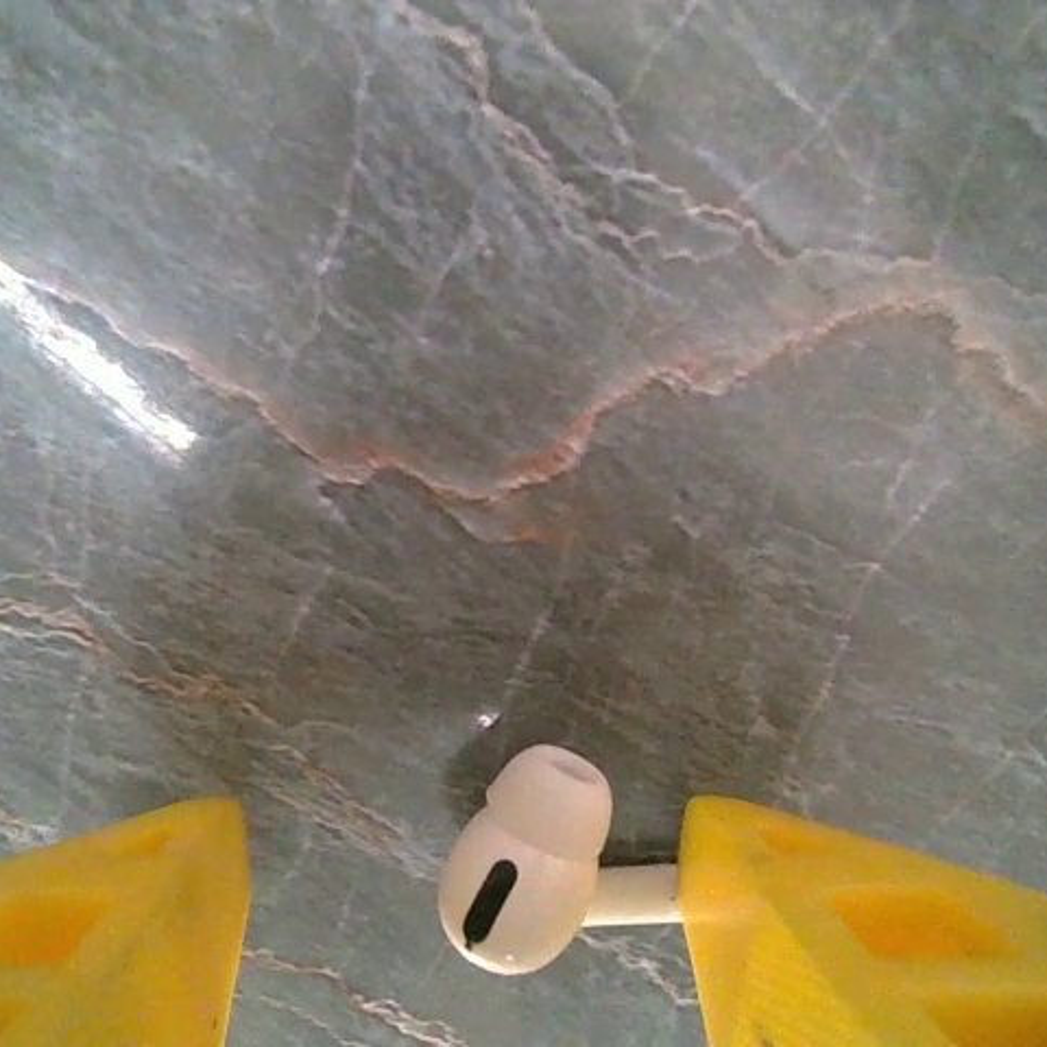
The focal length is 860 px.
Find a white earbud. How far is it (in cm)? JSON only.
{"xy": [522, 877], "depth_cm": 8.5}
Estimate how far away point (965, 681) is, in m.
0.090
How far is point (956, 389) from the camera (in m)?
0.079
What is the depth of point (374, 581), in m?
0.087
